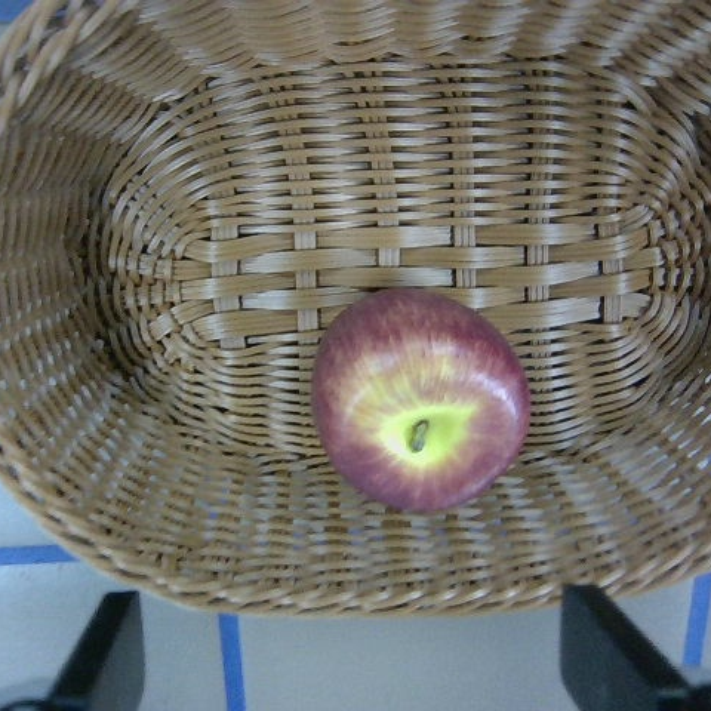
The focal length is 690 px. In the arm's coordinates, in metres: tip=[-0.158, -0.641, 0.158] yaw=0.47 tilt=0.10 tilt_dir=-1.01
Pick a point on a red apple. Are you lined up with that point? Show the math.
Red apple: at (419, 385)
Where the gripper would land: (327, 463)
Error right in the image ≈ 0.031 m
Error up in the image ≈ 0.030 m
Image right, in the arm's axes = (cos(yaw), sin(yaw)) = (cos(0.47), sin(0.47)) = (0.892, 0.453)
Image up, in the arm's axes = (-sin(yaw), cos(yaw)) = (-0.453, 0.892)
Move = error right * image right + error up * image up = 0.031 * (0.892, 0.453) + 0.030 * (-0.453, 0.892) = (0.014, 0.041) m
Goal = tip + move = (-0.158, -0.641) + (0.014, 0.041) = (-0.144, -0.600) m
Length of the move = sqrt(0.014^2 + 0.041^2) = 0.043 m
Lined up (within 0.02 m)? 0.043 >= 0.02, so no
